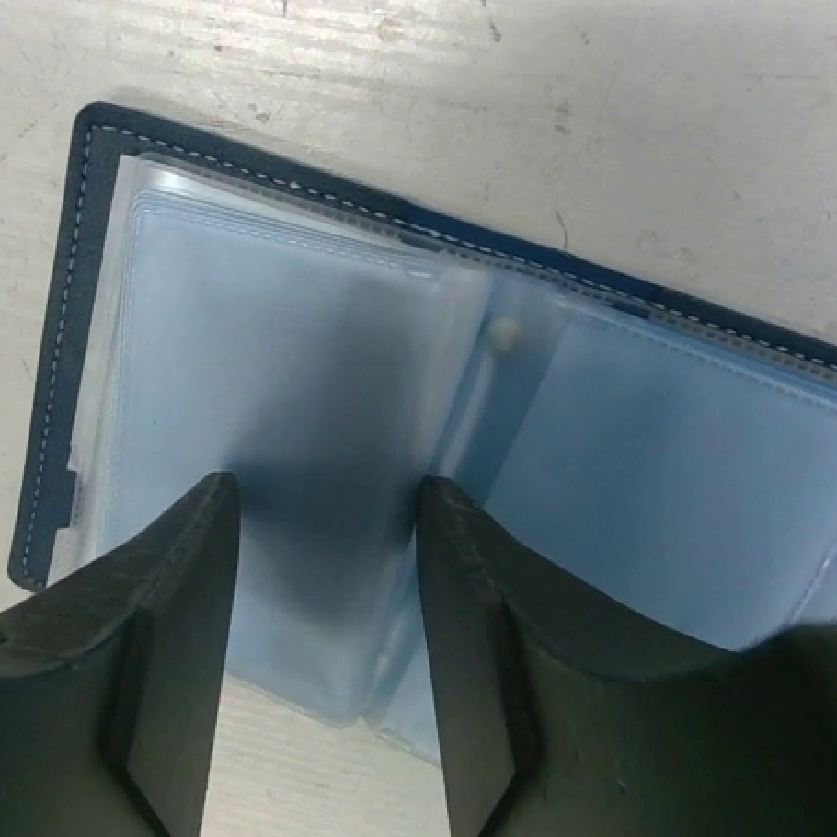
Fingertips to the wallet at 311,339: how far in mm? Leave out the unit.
31

